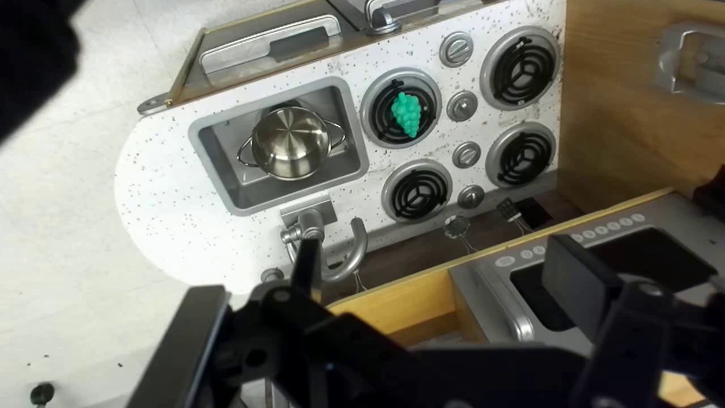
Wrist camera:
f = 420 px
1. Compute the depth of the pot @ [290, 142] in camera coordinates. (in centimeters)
In this image, the depth of the pot @ [290, 142] is roughly 69.0 centimeters.
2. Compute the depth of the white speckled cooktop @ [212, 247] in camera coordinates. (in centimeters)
In this image, the depth of the white speckled cooktop @ [212, 247] is roughly 74.5 centimeters.
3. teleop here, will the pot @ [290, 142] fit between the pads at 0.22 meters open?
yes
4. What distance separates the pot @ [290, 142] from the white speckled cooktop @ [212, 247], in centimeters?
The real-world distance between the pot @ [290, 142] and the white speckled cooktop @ [212, 247] is approximately 24.0 centimeters.
